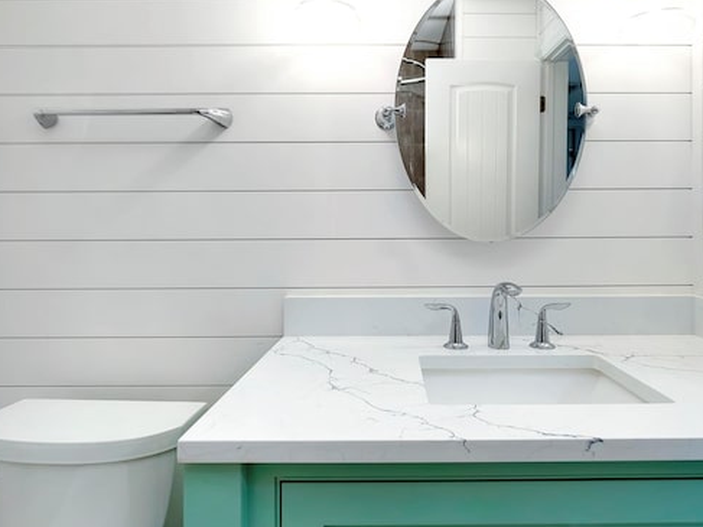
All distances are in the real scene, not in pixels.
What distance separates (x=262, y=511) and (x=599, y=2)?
1354mm

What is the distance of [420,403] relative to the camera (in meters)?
0.78

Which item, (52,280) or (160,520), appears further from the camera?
(52,280)

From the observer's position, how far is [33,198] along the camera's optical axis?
4.44 feet

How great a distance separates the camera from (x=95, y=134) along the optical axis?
1335 mm

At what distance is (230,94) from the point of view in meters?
1.30

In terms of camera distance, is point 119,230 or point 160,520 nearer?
point 160,520

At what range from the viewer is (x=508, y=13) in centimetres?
121

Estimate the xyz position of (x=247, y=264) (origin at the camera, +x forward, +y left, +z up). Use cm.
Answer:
(132, 26, 0)

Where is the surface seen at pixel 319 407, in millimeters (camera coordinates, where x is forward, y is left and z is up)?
(769, 46, -216)

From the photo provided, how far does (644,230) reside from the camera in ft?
4.02

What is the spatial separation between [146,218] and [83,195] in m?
0.17

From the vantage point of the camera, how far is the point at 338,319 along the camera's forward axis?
126cm

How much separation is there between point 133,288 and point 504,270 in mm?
953

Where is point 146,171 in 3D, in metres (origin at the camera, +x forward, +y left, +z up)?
(1.33, 0.52, 0.24)

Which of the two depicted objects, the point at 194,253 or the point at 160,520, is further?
the point at 194,253

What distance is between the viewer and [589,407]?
0.73m

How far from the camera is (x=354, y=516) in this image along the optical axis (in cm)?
69

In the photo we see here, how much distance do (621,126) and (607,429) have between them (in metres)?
0.89

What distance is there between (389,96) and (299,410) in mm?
837

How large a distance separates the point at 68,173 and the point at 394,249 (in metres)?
0.85
